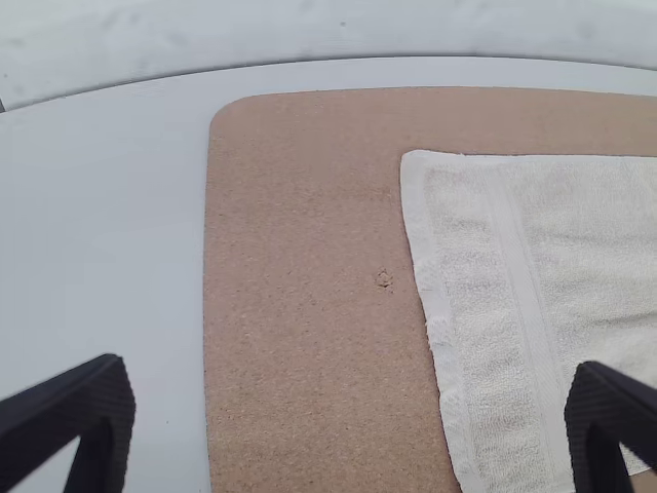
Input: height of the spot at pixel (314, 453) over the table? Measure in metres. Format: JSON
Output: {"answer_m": 0.000}
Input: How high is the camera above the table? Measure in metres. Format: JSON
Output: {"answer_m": 0.331}
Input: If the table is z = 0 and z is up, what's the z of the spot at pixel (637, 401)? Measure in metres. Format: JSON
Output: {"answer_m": 0.258}
